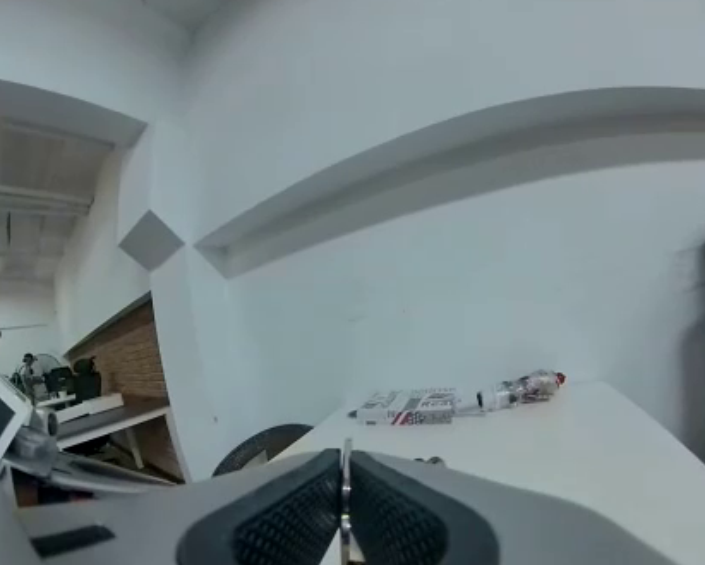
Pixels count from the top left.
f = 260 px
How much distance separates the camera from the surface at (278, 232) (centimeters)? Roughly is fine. 100 centimetres
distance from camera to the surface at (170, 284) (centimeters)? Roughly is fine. 103 centimetres
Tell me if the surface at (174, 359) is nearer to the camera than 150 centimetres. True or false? true
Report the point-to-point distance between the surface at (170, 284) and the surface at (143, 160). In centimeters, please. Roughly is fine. 60 centimetres
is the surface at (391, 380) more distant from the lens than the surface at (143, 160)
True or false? false
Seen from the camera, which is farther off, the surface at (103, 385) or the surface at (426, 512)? the surface at (103, 385)
